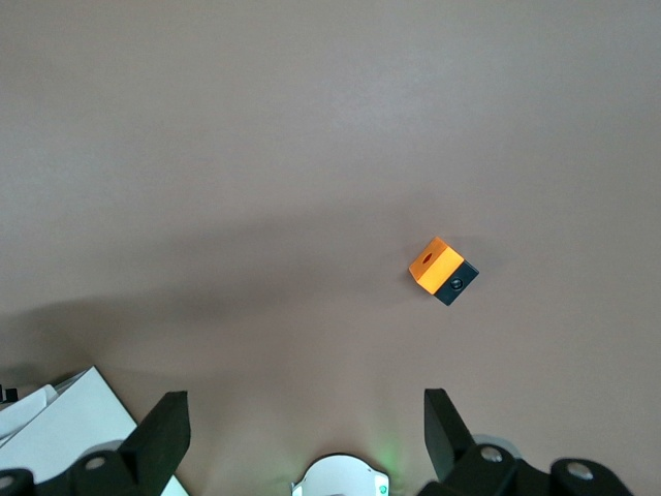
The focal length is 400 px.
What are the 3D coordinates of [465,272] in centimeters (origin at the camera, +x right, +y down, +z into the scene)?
(19.7, 3.4, 59.6)

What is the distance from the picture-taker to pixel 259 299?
0.684 metres

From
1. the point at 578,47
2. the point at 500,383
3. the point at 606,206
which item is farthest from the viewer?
the point at 500,383

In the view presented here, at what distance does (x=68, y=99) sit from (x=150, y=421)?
0.658 meters

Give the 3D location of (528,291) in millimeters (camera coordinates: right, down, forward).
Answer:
(333, 72, 678)

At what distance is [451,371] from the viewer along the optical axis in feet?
2.348

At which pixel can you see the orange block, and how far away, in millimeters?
[442,271], 596 millimeters

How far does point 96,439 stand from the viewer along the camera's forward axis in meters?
0.638

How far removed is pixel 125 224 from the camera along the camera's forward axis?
65.4cm

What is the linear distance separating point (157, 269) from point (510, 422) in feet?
2.281

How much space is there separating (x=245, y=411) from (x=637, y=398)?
72.3cm

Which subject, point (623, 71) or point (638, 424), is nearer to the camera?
point (623, 71)

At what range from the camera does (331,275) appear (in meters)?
0.673

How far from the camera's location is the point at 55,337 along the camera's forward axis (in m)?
0.703

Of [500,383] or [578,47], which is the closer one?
[578,47]

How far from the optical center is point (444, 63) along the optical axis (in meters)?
0.589

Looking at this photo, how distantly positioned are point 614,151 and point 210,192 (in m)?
0.639

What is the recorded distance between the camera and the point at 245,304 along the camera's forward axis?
686mm
